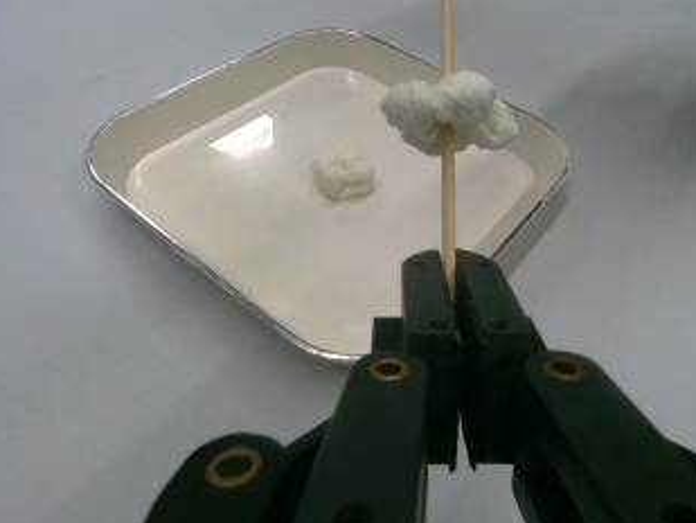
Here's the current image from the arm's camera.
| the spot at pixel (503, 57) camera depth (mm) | 282 |
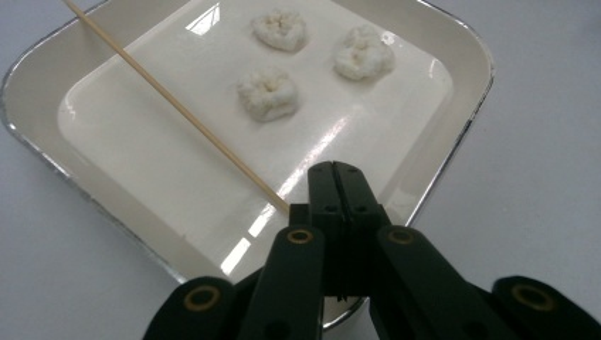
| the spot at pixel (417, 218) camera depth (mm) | 114 |
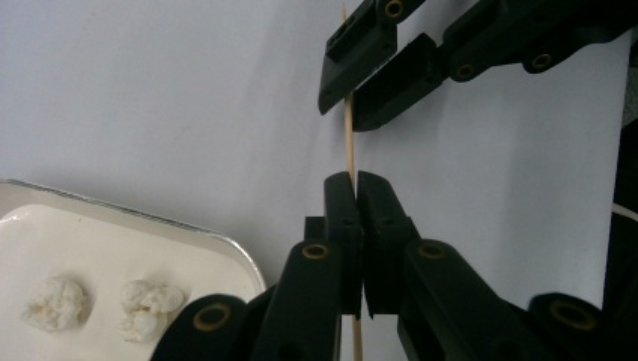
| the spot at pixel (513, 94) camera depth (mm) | 146 |
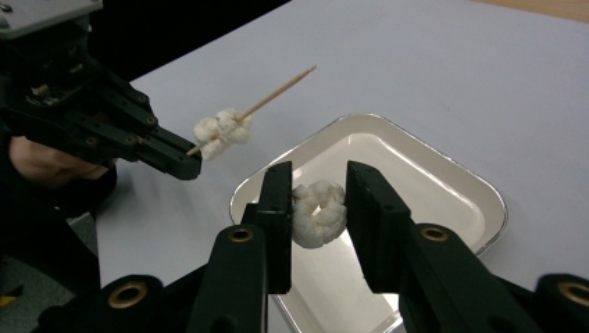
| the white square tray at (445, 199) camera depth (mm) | 211 |
